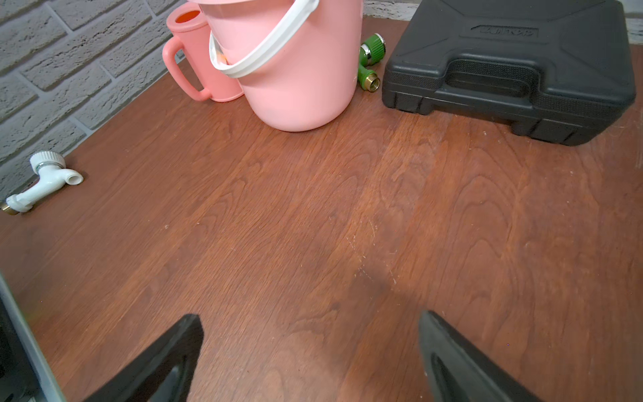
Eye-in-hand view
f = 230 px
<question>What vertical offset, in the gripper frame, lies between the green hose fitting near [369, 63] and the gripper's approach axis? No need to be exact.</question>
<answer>109 millimeters up in the tool frame.</answer>
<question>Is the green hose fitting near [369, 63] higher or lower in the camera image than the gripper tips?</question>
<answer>In the camera image, the green hose fitting near [369, 63] appears higher than the gripper tips.</answer>
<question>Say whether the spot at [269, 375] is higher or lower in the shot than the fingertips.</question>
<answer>In the shot, the spot at [269, 375] appears lower than the fingertips.</answer>
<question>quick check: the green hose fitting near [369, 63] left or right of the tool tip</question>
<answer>Right, as far as I can tell.</answer>
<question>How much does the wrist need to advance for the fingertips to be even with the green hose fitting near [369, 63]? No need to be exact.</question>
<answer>About 377 millimeters along the axis.</answer>
